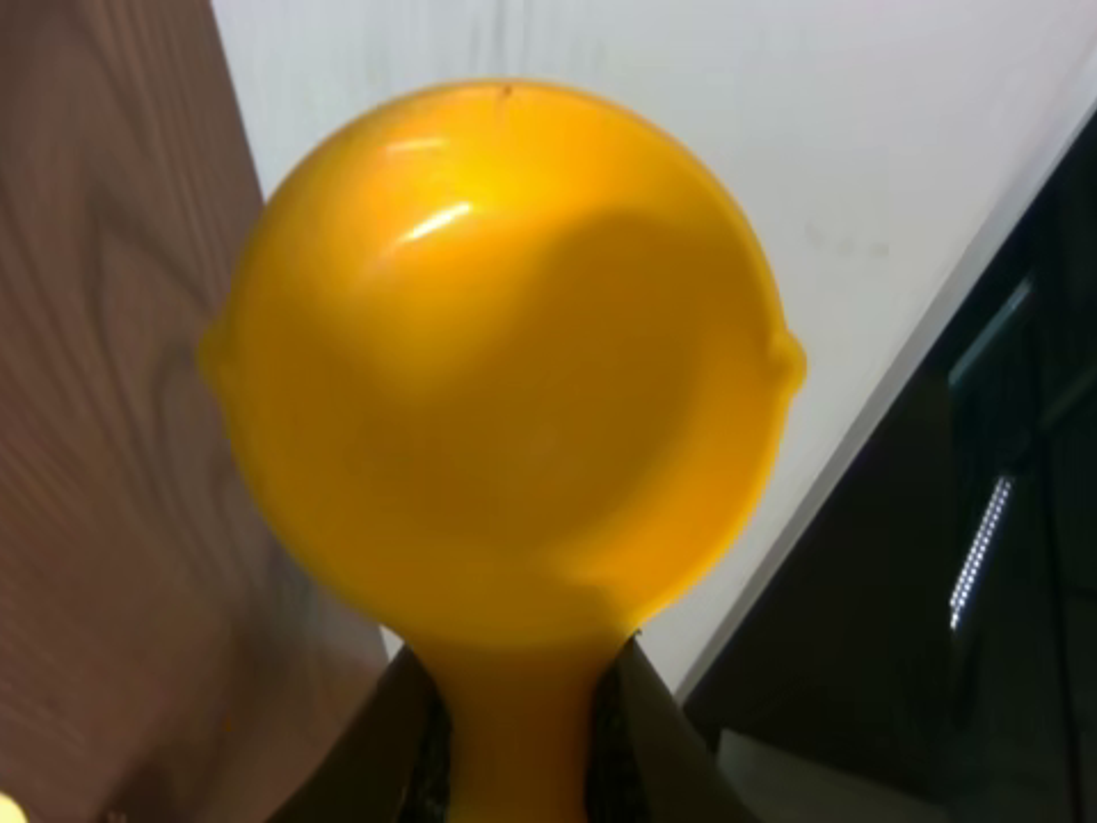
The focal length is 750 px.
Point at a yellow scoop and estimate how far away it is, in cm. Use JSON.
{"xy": [506, 355], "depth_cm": 9.6}
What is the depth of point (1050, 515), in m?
3.066
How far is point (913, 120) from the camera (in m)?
0.273
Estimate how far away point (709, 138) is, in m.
0.305
